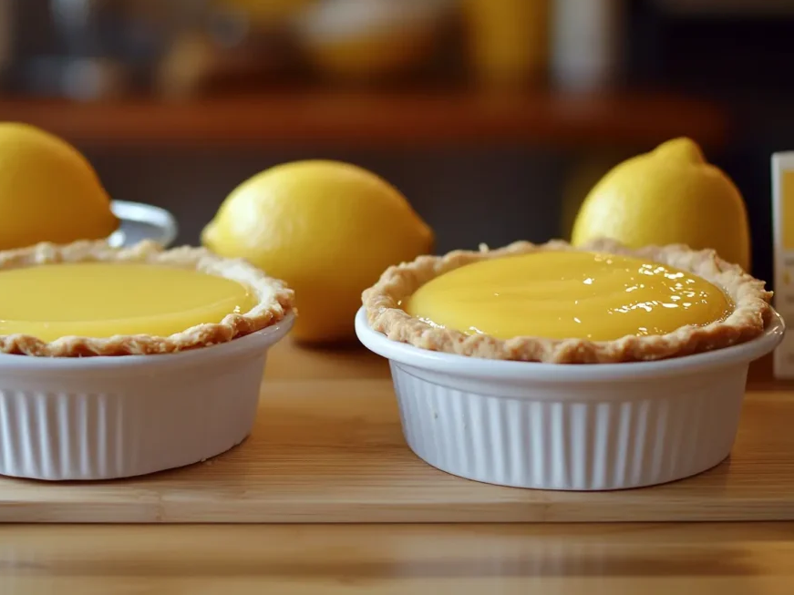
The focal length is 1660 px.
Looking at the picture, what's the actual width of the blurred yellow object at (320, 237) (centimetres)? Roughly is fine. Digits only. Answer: 8
